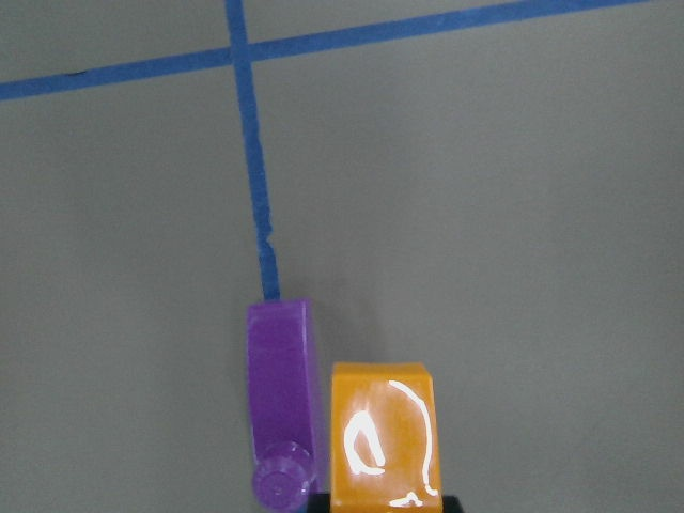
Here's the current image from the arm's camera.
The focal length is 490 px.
(1) Would you say point (410, 455) is behind point (453, 448), depth-wise, from the camera's view? Write 1 for yes and 0 for no.
Solution: 0
(2) From the viewpoint of this shot, is point (617, 289) under 480 mm away? Write 1 for yes and 0 for no.
Solution: 1
(3) How far does point (57, 356) lie from the point of view of this shot? [mm]
Solution: 285 mm
(4) please estimate depth for point (226, 461)
[mm]
Solution: 280 mm
(5) Depth of point (222, 36) from the viewer? [mm]
Solution: 272 mm
